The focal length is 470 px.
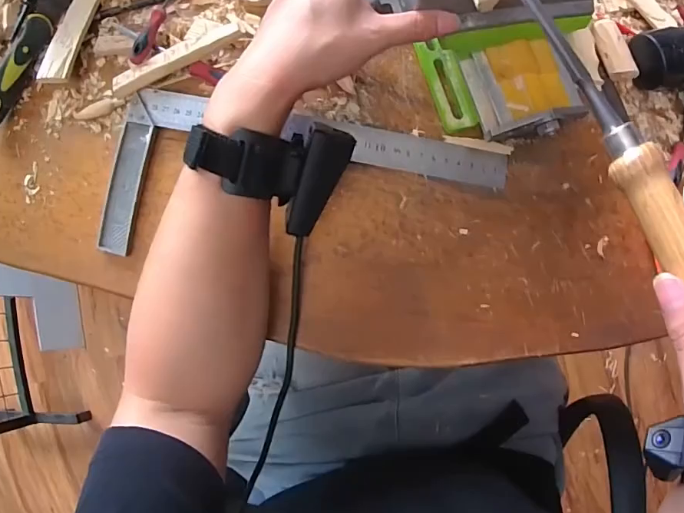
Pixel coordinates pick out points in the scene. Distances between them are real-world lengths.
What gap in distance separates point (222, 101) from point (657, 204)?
230 millimetres

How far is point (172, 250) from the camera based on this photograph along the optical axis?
0.255 meters

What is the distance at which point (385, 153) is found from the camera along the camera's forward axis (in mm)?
340

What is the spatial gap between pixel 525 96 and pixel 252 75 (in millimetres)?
191

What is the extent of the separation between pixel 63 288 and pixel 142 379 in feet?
2.875

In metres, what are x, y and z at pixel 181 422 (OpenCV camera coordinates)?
(-0.100, 0.102, 0.264)

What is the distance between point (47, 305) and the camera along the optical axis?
0.938m

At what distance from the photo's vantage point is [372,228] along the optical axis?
33.7 centimetres

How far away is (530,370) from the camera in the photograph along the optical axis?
55.7 centimetres

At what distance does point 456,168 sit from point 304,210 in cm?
12.3

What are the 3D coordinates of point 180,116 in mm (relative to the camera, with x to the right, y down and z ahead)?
(-126, -100, 332)

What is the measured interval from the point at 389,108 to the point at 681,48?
0.264 meters

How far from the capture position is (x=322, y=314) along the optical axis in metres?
0.328

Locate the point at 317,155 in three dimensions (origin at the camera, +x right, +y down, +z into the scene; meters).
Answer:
(-0.016, -0.060, 0.281)

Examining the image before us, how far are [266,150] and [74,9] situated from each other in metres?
0.267

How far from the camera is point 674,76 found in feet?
1.008

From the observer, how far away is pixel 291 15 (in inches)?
9.58

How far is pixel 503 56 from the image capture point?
0.303 meters
